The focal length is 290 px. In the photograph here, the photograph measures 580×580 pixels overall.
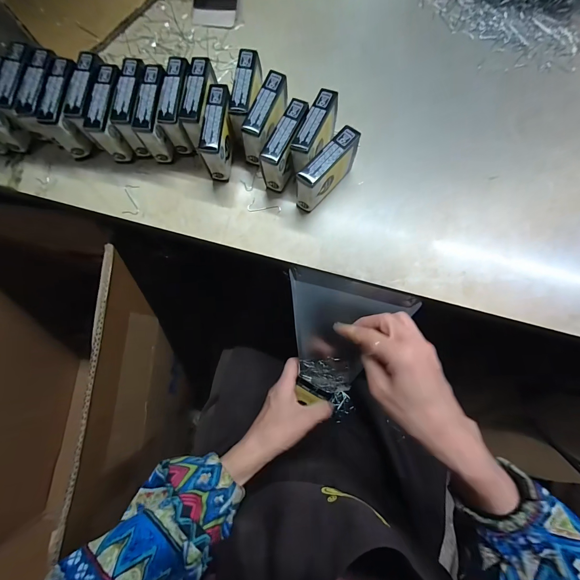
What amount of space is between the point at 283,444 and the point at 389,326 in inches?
6.97

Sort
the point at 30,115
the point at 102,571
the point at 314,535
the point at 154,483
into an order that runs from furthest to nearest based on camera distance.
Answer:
the point at 154,483 → the point at 30,115 → the point at 102,571 → the point at 314,535

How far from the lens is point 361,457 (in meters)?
0.451

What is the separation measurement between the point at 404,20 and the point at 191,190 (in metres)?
0.352

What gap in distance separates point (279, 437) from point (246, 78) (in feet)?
1.244

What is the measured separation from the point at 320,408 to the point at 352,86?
1.313ft

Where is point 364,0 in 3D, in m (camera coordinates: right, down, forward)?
(0.097, -0.377, 0.383)

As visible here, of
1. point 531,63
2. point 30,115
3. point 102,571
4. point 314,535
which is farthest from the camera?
point 531,63

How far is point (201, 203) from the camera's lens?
1.080 ft

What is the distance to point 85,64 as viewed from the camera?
294 mm

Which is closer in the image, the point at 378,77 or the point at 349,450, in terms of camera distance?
the point at 378,77

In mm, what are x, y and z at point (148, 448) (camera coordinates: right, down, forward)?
(-242, 271, 503)

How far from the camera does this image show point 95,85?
11.38 inches

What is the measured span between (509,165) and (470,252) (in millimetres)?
120

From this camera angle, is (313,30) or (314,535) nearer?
(314,535)

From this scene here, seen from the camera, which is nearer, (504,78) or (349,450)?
(504,78)

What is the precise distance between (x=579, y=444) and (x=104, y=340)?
2.741ft

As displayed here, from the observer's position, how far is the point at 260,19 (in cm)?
37.4

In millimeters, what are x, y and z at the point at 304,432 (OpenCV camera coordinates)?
(17, 164, 338)

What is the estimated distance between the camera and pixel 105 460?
0.372 m

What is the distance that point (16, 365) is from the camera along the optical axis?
2.002ft

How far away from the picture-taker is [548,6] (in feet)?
1.213

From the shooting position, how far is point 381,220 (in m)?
0.329
